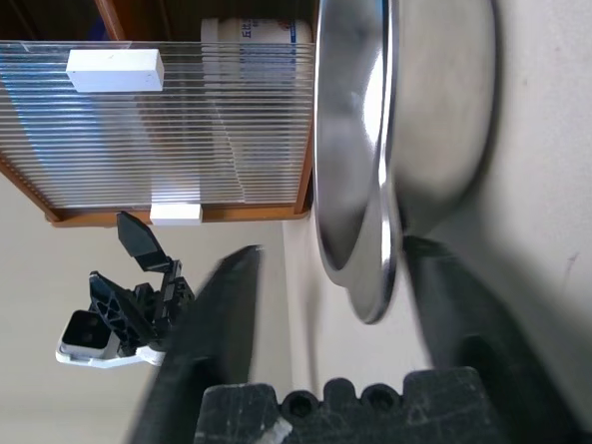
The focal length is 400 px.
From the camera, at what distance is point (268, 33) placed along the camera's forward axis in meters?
0.295

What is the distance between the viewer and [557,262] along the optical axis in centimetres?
9.4

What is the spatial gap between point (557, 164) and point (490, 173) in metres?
0.024

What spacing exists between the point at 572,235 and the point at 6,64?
1.179ft

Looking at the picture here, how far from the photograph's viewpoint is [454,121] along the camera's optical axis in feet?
0.348

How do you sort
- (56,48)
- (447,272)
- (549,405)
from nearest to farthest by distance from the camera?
(549,405) → (447,272) → (56,48)

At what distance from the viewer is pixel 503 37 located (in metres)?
0.110

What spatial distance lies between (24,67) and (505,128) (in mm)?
327

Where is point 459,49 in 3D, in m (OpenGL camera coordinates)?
(0.043, 0.045, -0.102)

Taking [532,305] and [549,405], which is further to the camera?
[532,305]

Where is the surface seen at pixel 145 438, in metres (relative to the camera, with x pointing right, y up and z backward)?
(-0.024, -0.035, -0.061)

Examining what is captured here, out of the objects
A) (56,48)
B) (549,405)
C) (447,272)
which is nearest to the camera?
(549,405)

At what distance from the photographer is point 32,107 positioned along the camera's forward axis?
0.315 metres

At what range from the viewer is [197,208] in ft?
1.543

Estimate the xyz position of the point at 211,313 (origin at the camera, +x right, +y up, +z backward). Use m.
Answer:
(-0.018, -0.019, -0.080)

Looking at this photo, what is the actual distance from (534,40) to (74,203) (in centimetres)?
46.9

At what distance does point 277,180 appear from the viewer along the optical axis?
1.449 ft

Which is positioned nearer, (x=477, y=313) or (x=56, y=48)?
(x=477, y=313)

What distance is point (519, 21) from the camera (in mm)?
105

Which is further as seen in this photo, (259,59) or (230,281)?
(259,59)

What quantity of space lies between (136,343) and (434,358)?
1.050 ft

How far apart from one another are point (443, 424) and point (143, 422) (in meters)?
0.048

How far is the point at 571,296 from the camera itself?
91 millimetres
